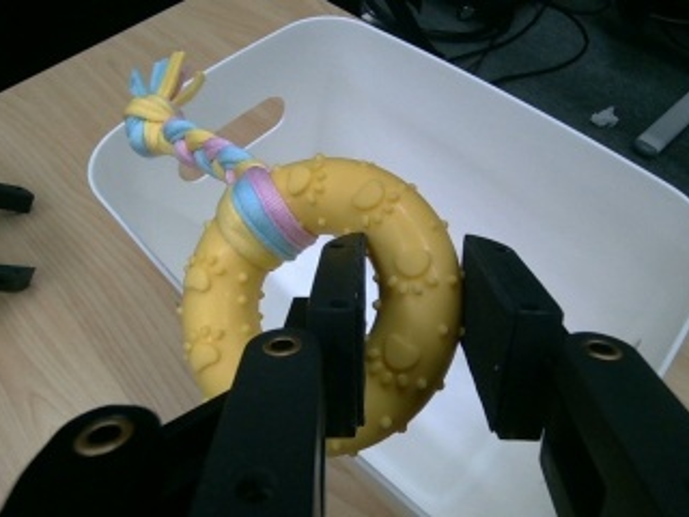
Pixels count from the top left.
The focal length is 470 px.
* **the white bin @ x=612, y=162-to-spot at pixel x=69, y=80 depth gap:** 0.28 metres
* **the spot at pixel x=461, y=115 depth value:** 0.27 metres
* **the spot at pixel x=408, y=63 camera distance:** 0.27 metres
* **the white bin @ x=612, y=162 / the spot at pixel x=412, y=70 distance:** 0.12 metres
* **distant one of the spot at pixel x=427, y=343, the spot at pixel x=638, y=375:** the spot at pixel x=427, y=343
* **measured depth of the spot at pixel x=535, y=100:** 1.32 metres
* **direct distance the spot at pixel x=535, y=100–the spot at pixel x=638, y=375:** 1.44 metres
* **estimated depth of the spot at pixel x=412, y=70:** 0.27 metres
